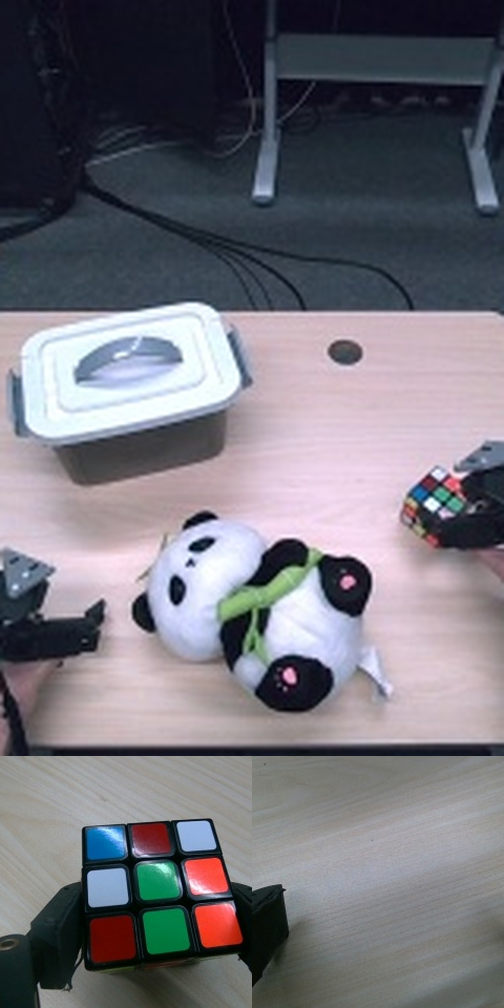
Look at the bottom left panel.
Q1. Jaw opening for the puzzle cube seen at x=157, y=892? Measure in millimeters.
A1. I'd say 51 mm.

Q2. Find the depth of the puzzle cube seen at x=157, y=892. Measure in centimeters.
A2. 7.7 cm from the camera.

